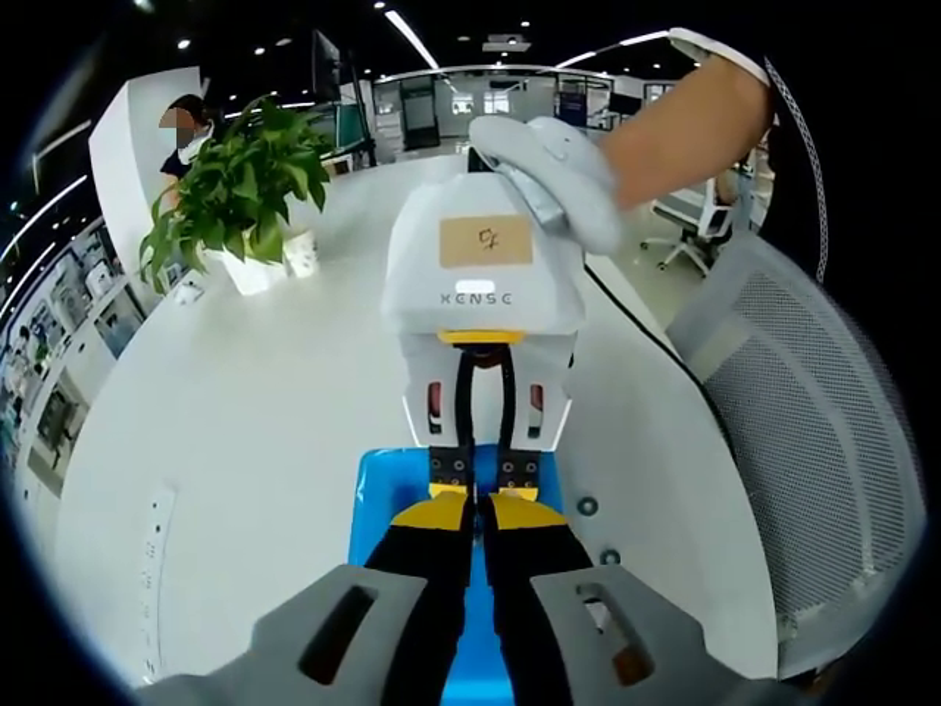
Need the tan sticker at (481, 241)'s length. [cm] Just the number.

2.5

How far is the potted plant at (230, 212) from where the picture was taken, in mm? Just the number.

322

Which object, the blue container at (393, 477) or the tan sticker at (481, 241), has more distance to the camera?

blue container

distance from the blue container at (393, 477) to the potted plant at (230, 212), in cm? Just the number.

45.3

